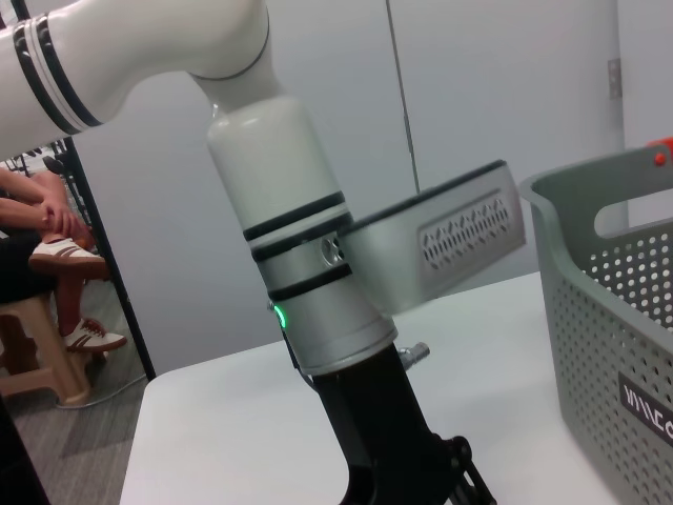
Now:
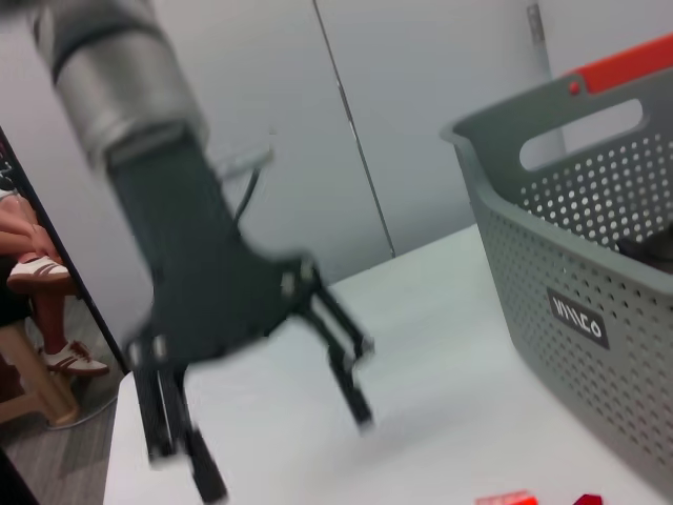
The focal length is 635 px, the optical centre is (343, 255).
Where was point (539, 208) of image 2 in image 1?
[607, 278]
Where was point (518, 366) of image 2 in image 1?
[565, 441]
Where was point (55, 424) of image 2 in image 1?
[64, 403]
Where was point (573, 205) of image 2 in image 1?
[642, 279]
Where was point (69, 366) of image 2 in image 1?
[85, 345]
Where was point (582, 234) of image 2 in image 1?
[646, 309]
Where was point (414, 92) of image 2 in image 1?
[480, 132]
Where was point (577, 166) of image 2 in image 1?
[652, 239]
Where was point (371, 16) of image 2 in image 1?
[448, 51]
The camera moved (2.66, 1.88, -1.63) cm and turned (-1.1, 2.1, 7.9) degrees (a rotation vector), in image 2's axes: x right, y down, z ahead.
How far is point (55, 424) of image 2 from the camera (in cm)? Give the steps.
Same point in image 1: (64, 403)
Lens distortion: small
With the camera's turn undone = (64, 403) rotated by (1.1, -2.1, -7.9) degrees = (60, 431)
Shift in y = 431 - 424 = 7 px, too small to triangulate
Depth: about 228.8 cm
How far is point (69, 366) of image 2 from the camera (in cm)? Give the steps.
Same point in image 1: (85, 345)
Lens distortion: small
With the camera's turn undone = (85, 345) rotated by (1.1, -2.1, -7.9) degrees = (73, 371)
Shift in y = 371 - 366 = 5 px, too small to triangulate
Depth: about 232.5 cm
